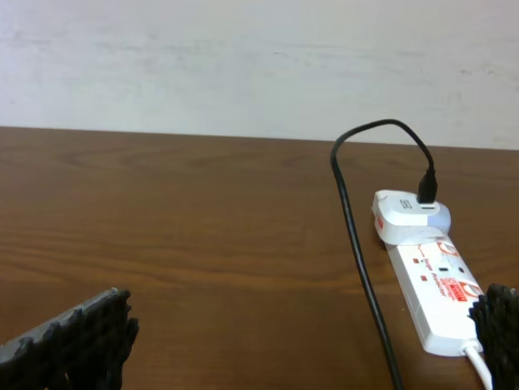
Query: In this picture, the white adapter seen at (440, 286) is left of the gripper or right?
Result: The white adapter seen at (440, 286)? right.
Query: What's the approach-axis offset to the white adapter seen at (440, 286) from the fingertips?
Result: 167 millimeters ahead.
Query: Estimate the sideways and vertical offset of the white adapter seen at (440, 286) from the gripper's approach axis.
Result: It's 122 millimeters to the right and 124 millimeters down.
